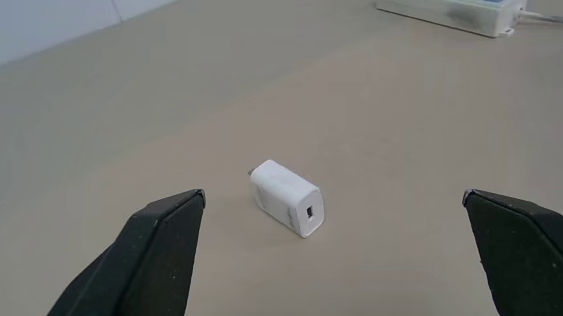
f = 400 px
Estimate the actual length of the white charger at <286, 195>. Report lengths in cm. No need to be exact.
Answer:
Roughly 5 cm.
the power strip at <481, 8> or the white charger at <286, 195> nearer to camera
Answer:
The white charger.
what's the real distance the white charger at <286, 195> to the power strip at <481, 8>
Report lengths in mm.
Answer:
Roughly 303 mm.
